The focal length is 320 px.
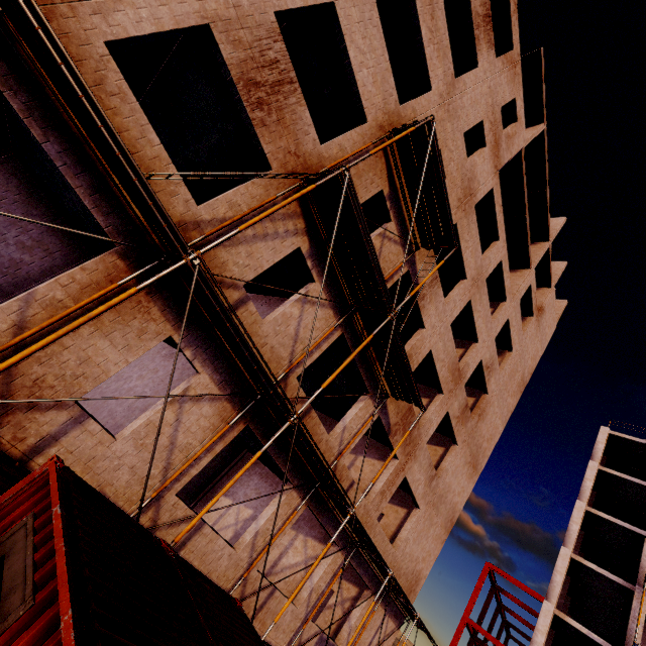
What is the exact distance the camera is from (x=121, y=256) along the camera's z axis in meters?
6.11

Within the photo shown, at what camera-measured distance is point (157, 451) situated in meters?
7.03

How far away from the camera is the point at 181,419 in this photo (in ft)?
23.9

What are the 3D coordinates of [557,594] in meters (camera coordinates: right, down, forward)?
(15.97, 18.45, 21.98)

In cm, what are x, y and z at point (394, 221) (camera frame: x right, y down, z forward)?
(250, -356, 1133)

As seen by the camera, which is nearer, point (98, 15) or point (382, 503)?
point (98, 15)

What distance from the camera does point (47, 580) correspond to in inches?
107

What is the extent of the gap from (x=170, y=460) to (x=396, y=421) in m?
8.74

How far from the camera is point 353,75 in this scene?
9297mm

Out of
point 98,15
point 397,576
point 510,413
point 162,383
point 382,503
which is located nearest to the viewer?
point 98,15

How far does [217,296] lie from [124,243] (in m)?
2.09

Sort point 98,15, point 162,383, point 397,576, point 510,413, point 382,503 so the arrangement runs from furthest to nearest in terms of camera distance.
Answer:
point 510,413 → point 397,576 → point 382,503 → point 162,383 → point 98,15

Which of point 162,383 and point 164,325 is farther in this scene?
point 162,383

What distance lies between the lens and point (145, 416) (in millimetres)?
6863

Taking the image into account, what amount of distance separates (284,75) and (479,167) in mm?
10911

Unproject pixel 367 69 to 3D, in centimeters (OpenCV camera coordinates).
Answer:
(133, -752, 957)

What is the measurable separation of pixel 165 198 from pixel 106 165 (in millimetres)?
1042

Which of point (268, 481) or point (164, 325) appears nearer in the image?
point (164, 325)

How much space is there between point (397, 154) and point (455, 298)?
23.4ft

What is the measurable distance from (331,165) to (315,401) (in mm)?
12409

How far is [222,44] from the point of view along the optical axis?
680cm

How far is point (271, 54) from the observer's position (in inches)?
296

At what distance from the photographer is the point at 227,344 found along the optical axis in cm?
738
